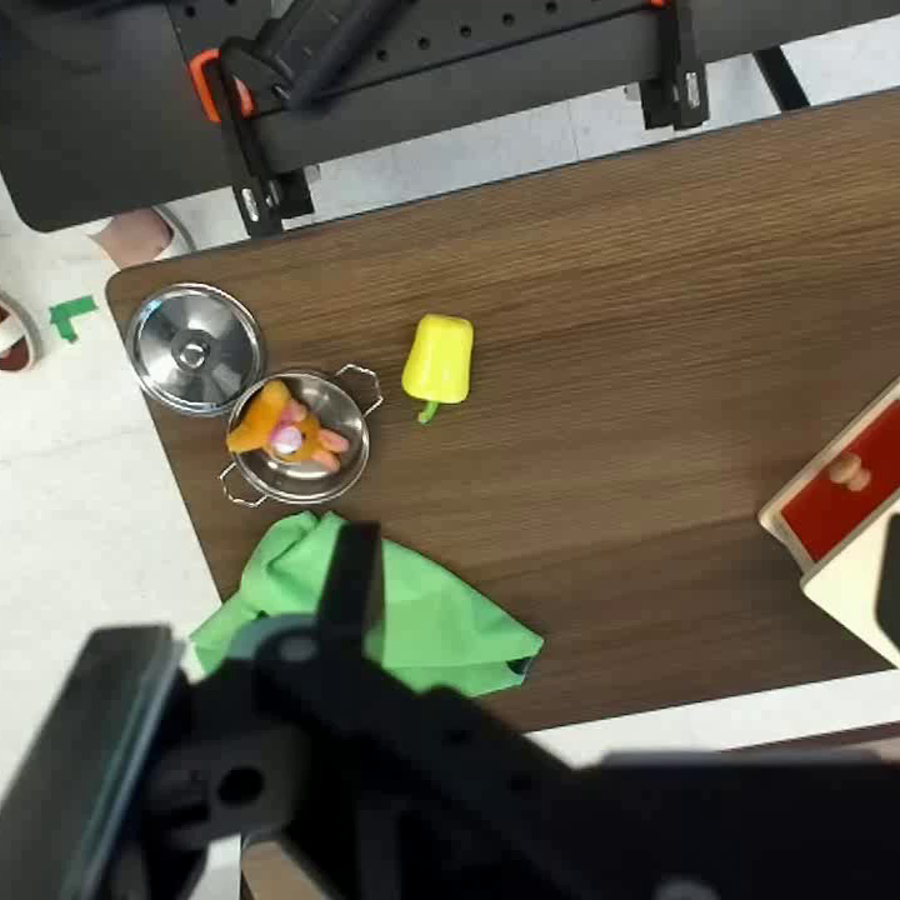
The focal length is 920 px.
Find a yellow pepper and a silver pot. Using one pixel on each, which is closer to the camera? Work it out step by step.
Yellow pepper: at (440, 358), depth: about 59.7 cm
Silver pot: at (344, 413), depth: about 65.9 cm
Compare the depths: 59.7 < 65.9
Closer to the camera: yellow pepper
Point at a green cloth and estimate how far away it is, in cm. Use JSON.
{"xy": [444, 625], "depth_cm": 70.7}
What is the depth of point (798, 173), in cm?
59.0
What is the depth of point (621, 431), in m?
0.667
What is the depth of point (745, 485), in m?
0.679
